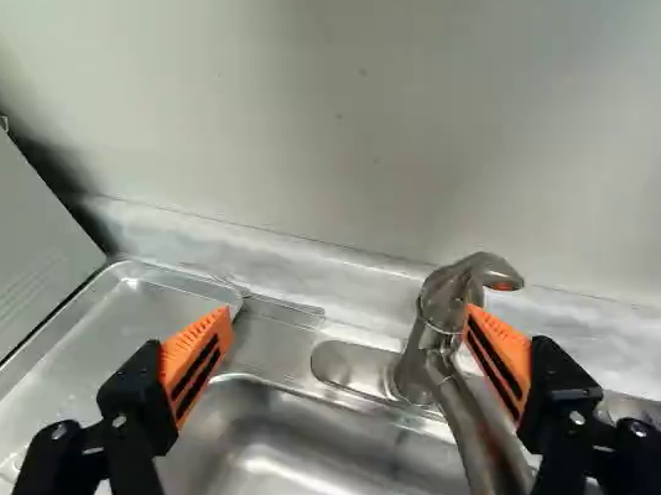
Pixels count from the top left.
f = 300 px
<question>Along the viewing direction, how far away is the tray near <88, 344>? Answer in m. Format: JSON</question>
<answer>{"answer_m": 0.410}</answer>
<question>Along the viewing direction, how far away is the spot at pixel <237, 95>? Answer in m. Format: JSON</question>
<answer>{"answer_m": 0.282}</answer>
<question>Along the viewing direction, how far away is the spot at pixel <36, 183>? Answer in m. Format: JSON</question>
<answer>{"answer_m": 0.363}</answer>
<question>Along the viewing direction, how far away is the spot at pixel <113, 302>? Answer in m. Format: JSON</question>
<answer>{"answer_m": 0.456}</answer>
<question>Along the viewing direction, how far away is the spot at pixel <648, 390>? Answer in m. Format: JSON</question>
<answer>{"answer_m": 0.325}</answer>
